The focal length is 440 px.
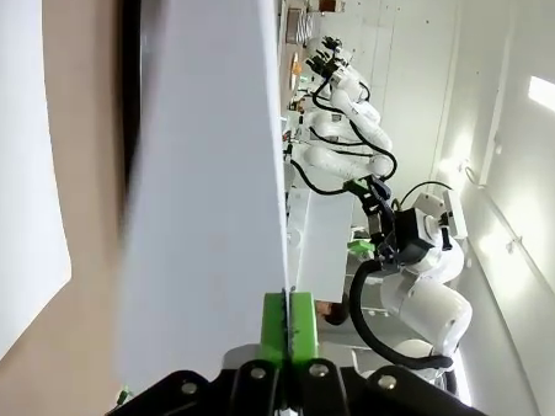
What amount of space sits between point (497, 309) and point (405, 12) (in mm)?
3533

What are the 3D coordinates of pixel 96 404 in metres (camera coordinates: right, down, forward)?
(-0.224, 0.246, 0.485)

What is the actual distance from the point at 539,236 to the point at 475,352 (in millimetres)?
1325

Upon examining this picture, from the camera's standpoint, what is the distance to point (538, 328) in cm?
260.9

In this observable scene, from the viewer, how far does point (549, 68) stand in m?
2.74

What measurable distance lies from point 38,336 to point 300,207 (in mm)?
2289

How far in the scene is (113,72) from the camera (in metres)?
0.44

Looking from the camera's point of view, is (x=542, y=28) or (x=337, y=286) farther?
(x=542, y=28)

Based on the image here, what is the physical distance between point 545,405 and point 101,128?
118.48 inches

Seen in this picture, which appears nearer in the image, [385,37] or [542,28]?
[542,28]

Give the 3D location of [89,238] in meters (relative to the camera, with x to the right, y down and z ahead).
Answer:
(-0.199, 0.033, 0.441)

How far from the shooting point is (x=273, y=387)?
0.319 ft

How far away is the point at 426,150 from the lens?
209.48 inches

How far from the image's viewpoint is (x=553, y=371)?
2320 millimetres

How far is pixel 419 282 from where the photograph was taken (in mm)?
740

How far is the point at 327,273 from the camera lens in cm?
257.9

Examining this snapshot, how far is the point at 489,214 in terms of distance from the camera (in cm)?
368.0

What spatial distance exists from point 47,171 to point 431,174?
18.092ft

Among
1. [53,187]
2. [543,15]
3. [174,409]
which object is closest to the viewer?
[174,409]

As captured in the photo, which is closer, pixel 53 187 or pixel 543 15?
pixel 53 187

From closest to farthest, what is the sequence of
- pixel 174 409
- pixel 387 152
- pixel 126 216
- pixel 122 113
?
pixel 174 409, pixel 122 113, pixel 126 216, pixel 387 152

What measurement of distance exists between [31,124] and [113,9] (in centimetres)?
17.2

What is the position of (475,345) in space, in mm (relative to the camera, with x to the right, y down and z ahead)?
(1780, 1244, 3597)
